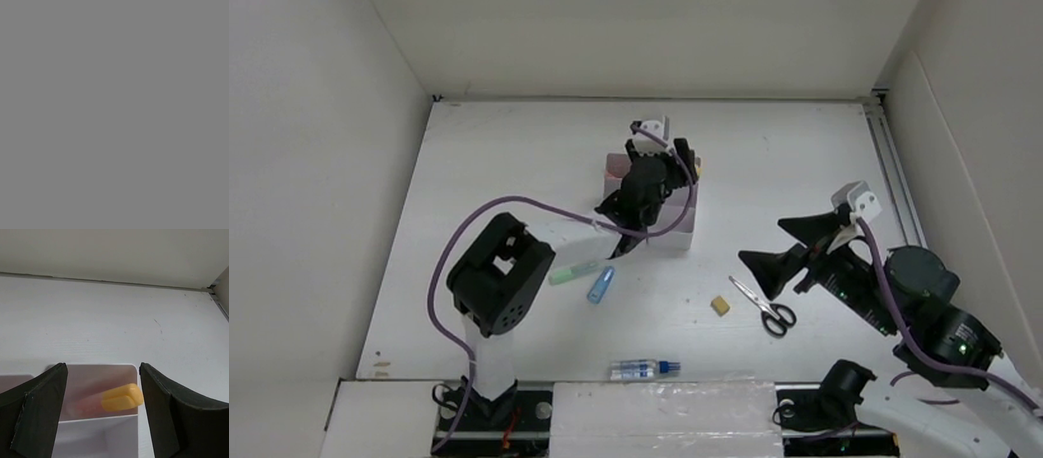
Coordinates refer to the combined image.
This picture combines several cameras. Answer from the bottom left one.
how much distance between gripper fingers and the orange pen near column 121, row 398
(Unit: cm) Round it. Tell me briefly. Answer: Approximately 6 cm.
